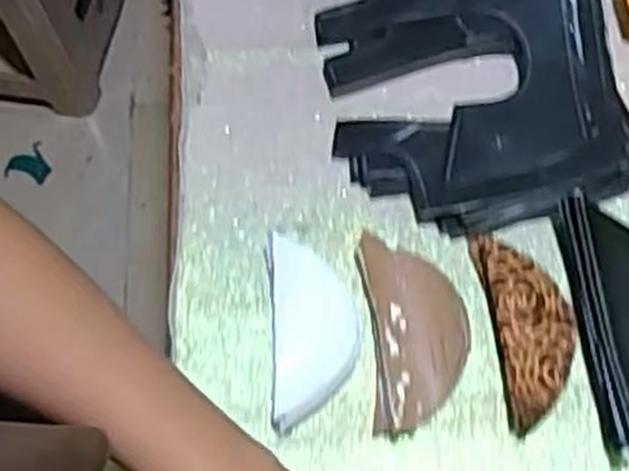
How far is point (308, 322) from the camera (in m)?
0.537
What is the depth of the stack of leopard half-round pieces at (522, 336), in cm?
55.1
